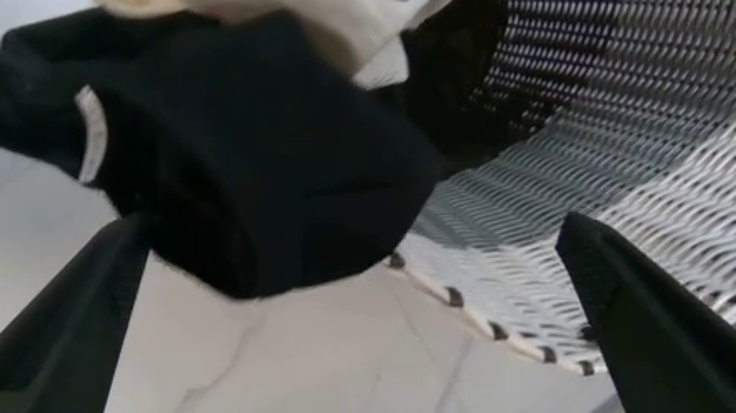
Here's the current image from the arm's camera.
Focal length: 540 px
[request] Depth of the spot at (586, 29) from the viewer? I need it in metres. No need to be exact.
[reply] About 0.61 metres from the camera.
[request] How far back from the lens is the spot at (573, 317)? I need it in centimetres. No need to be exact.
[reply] Depth: 33 centimetres.
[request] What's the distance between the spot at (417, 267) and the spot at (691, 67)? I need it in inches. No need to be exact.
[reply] Roughly 17 inches.
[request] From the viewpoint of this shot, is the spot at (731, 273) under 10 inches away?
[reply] no
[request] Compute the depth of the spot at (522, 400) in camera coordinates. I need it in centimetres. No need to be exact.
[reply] Estimated at 99 centimetres.
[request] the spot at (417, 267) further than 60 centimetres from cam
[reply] no
